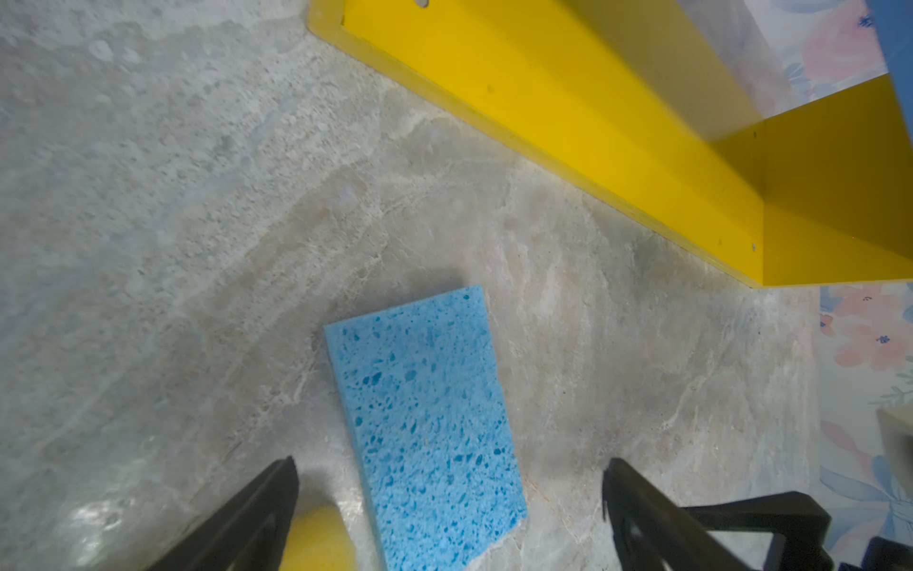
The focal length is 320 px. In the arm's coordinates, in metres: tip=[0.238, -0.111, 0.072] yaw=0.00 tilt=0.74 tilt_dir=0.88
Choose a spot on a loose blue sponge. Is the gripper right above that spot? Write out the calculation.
Loose blue sponge: pixel (426, 421)
Going straight down, the gripper lands at: (390, 432)
Gap right in the image ~ 0.017 m
Gap up in the image ~ 0.001 m
Image right, in the arm's axes = (cos(yaw), sin(yaw)) = (cos(0.00), sin(0.00)) = (1.000, 0.000)
Image up, in the arm's axes = (-sin(yaw), cos(yaw)) = (0.000, 1.000)
Move = gap right * image right + gap up * image up = 0.017 * (1.000, 0.000) + 0.001 * (0.000, 1.000) = (0.017, 0.001) m
New position = tip + move = (0.238, -0.111) + (0.017, 0.001) = (0.255, -0.110) m
Length of the move = sqrt(0.017**2 + 0.001**2) = 0.017 m
Lined up (within 0.02 m)? 0.017 < 0.02, so yes
